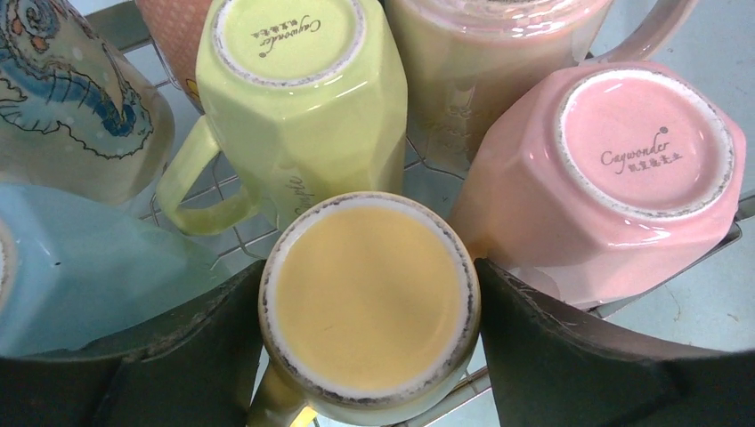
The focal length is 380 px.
### Relative to the gripper, how far over to the left or right is the light blue cup at 101,270?
left: 7.8 centimeters

### My fingers vs the pink mug at 596,205: how far apart, left to right?
right: 5.7 centimeters

### my fingertips and the yellow mug at 370,286: how far apart?
about 4.9 centimeters

### How far away from the viewer does the light blue cup at 101,270 sit?
about 10.8 centimeters

